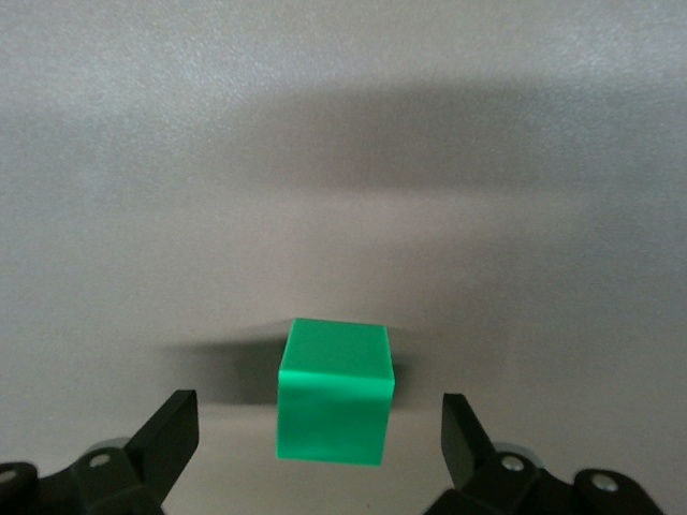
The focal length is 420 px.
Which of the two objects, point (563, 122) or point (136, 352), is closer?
point (563, 122)

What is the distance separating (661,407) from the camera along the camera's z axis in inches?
6.11

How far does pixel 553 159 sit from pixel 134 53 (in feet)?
0.428

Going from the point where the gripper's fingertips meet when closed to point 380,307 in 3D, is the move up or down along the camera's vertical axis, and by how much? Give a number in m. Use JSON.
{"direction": "up", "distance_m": 0.046}

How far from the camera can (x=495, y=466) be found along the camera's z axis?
104 mm

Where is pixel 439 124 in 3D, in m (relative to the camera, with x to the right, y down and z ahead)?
(0.028, -0.042, 0.127)

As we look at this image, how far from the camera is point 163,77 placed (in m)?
0.124

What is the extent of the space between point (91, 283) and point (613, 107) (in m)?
0.180

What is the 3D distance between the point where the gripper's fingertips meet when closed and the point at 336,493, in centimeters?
3.5

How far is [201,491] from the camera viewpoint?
0.566ft

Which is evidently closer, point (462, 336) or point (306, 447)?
point (306, 447)

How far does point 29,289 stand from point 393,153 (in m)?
0.136

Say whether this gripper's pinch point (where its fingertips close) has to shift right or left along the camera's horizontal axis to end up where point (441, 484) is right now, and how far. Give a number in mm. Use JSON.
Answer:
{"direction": "right", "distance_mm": 49}

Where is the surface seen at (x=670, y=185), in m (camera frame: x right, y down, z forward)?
(0.102, -0.024, 0.130)

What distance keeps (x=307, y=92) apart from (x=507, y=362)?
0.115 metres

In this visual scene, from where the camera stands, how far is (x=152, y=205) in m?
0.137

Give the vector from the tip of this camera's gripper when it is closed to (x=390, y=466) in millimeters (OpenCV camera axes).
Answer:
(28, 20, 2)

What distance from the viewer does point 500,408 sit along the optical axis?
15.7 centimetres

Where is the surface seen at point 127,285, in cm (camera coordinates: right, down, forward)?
(-7.7, 0.8, 14.6)

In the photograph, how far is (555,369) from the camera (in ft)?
0.496

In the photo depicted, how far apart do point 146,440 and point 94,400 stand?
6.1 cm

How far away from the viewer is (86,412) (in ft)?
0.533

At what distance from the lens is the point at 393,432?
162 millimetres

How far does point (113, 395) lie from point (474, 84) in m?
0.170

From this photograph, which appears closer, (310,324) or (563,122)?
(563,122)
